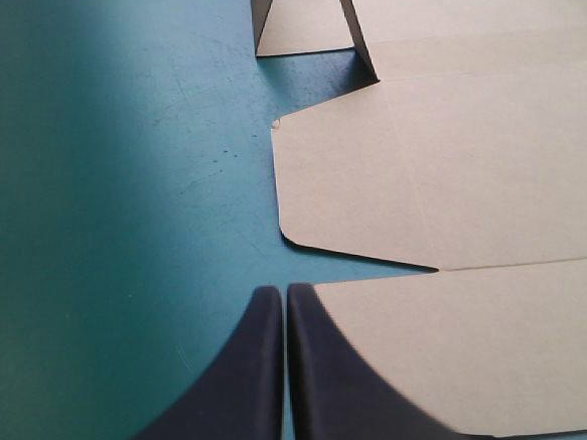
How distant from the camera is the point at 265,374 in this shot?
0.264 ft

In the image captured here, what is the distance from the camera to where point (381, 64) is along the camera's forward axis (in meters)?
0.482

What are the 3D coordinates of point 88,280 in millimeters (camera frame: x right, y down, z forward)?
(-135, 39, 327)

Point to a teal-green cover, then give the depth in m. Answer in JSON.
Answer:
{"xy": [90, 175], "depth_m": 0.392}

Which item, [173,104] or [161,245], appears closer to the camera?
[161,245]

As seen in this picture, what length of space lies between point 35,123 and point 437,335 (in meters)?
0.380

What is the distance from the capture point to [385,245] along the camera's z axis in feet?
1.105

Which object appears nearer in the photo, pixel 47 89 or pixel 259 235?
pixel 259 235

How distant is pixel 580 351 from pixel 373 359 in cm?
11.2

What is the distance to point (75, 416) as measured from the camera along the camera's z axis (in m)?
0.270

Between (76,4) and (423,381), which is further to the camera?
(76,4)

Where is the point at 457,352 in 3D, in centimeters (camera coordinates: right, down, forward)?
(9.1, 7.3, 28.6)

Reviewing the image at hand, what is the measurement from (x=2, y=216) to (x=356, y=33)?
0.357m

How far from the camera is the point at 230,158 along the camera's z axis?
39.9cm

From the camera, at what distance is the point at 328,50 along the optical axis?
0.503 m

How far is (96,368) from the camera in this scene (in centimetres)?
28.7

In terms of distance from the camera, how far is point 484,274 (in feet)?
1.048

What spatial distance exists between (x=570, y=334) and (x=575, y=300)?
0.081 feet
